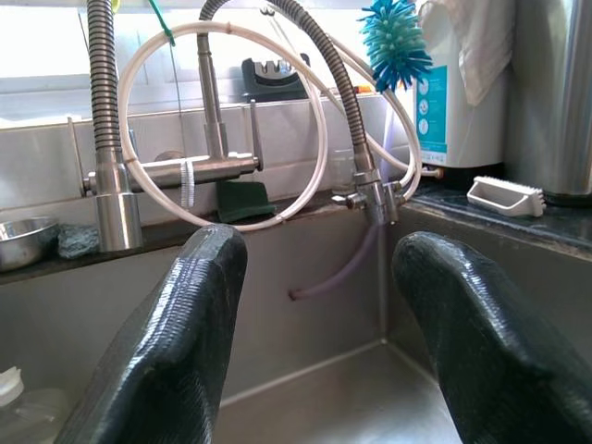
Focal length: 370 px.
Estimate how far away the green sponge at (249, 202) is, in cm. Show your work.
Physical size ≈ 6.2 cm
Endpoints: (217, 202), (269, 202)
Size in pixels = 269 - 217 = 52 px
Distance = focal length · physical size / size in pixels = 370 · 6.2 / 52 = 44.1 cm
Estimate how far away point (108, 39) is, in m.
0.226
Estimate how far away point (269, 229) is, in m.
0.423
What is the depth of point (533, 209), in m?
0.341
